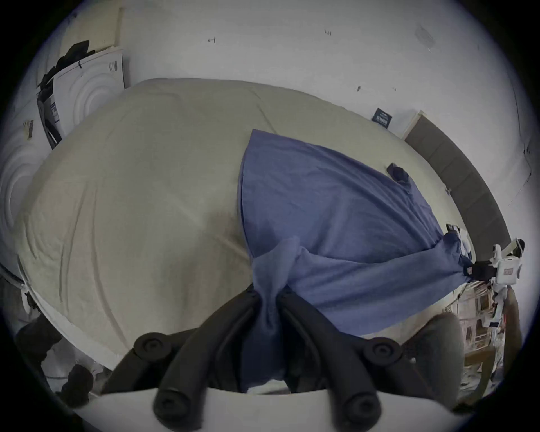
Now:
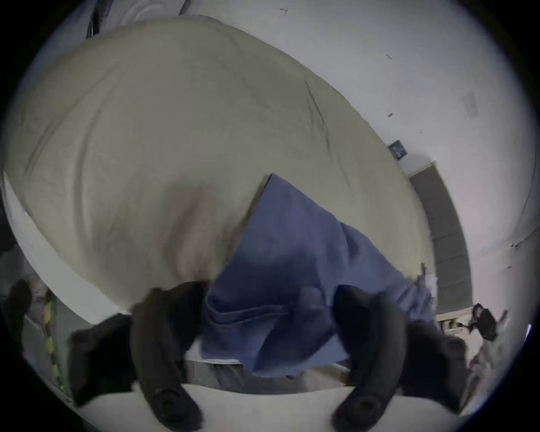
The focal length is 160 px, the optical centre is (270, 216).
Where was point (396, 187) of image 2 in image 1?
[392, 161]
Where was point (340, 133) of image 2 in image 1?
[312, 143]
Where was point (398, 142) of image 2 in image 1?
[379, 110]
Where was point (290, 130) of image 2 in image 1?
[255, 178]
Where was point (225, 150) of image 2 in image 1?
[203, 236]
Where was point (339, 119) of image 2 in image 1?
[307, 126]
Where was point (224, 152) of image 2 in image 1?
[203, 238]
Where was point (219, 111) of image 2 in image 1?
[186, 197]
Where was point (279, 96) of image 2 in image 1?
[237, 141]
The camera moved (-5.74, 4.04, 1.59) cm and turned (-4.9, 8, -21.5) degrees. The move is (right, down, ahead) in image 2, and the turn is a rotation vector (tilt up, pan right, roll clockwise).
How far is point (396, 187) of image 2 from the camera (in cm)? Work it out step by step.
Match in image 1: (392, 161)
Lens distortion: too large to triangulate
Estimated depth: about 51.6 cm
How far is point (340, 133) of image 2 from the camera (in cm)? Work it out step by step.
Match in image 1: (312, 143)
Lens distortion: too large to triangulate
Estimated depth: about 33.6 cm
